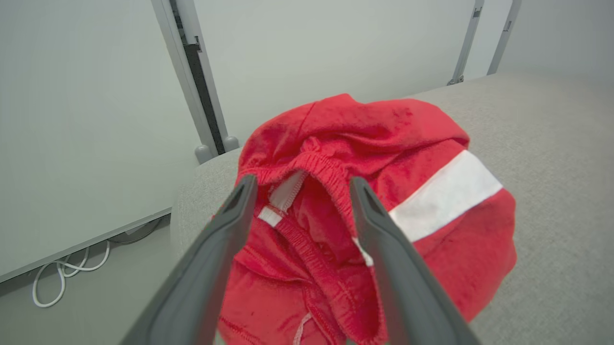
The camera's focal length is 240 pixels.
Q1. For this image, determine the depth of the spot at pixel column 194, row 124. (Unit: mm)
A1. 595mm.

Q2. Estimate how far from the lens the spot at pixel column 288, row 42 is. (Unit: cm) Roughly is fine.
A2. 60cm.

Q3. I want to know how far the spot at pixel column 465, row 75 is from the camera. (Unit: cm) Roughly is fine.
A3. 103cm.

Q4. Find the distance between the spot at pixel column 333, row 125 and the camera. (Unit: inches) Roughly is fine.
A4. 6in.

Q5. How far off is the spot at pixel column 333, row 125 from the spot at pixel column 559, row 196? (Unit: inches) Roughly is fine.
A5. 12in.

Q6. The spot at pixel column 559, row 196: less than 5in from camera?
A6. No.

